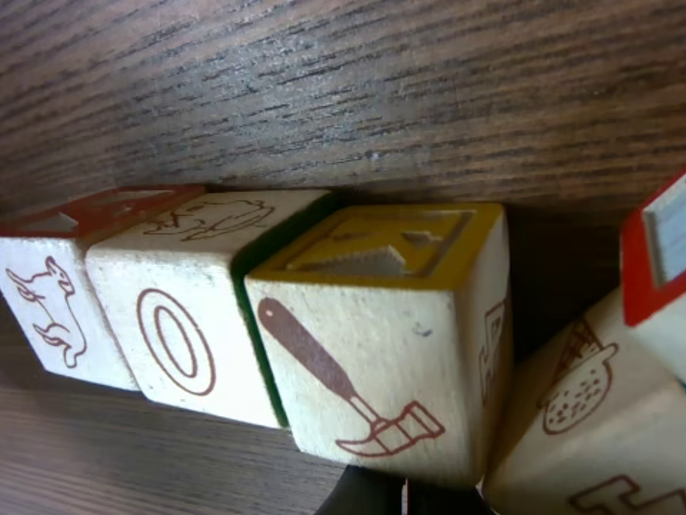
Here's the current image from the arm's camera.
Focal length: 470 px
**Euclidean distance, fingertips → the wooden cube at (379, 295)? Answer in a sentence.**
I'd put it at 5.2 cm.

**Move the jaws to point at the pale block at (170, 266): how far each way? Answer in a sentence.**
It needs 3.3 cm left and 4.3 cm up.

